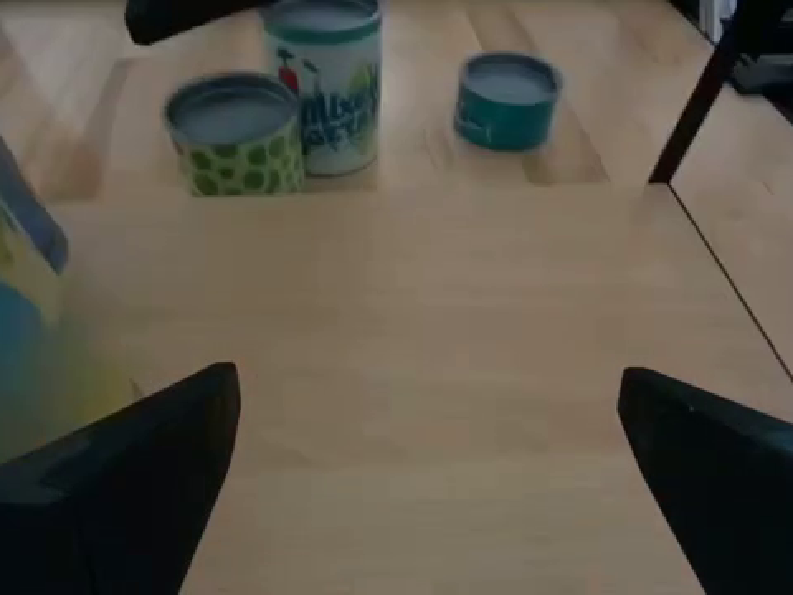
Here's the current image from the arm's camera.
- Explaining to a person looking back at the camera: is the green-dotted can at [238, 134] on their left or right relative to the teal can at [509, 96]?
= right
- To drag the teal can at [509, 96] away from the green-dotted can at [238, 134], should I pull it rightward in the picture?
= yes
